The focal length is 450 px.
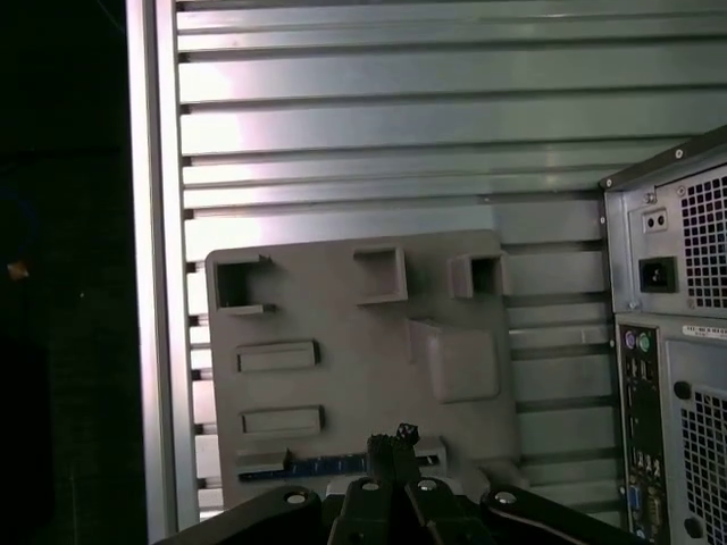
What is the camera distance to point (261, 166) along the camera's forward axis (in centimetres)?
33.7

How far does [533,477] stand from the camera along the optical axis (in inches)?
13.23

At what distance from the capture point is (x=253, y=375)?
1.064ft

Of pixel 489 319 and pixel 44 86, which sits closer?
pixel 489 319

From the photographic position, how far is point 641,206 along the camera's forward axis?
1.037 feet

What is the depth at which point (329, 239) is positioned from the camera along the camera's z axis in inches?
13.15

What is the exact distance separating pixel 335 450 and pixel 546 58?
33.7 centimetres

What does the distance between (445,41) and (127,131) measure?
3.458ft

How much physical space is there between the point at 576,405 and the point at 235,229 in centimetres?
28.9

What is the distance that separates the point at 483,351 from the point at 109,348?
1.159 m

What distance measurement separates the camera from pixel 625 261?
1.085 ft

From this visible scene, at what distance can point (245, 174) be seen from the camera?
33.6cm

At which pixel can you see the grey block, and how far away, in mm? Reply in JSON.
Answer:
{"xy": [342, 298], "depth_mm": 328}

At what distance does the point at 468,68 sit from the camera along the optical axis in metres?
0.343

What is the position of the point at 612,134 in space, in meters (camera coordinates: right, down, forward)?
(0.194, -0.112, 0.345)

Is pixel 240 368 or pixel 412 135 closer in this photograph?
pixel 240 368

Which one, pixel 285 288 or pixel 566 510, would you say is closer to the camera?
pixel 566 510

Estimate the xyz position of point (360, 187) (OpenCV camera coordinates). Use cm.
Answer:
(-0.1, -6.8, 33.8)
